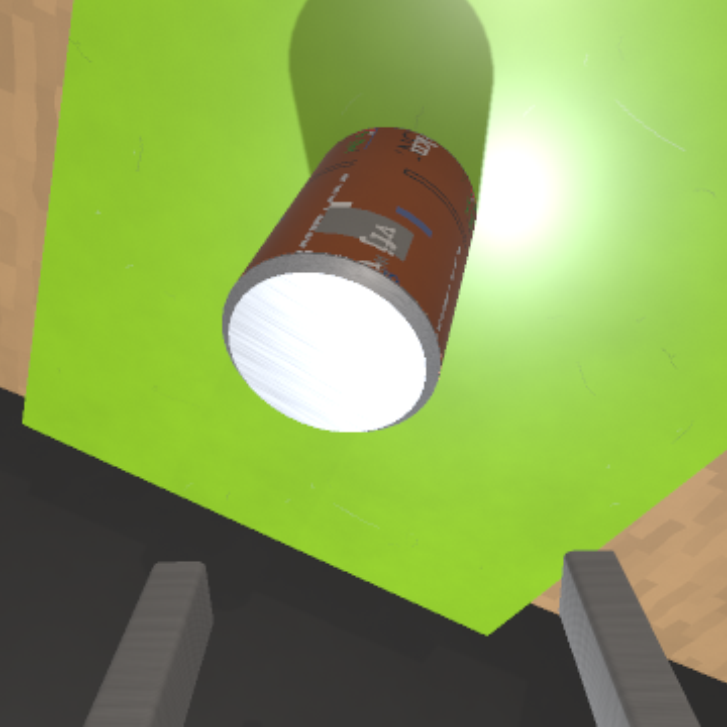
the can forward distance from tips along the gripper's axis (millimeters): 82
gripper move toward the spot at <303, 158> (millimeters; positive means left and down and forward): +33, -60, +200
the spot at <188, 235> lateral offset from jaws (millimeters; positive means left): +94
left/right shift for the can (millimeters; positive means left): +7
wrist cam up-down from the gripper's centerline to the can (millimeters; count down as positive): -38
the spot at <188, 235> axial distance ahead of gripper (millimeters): 227
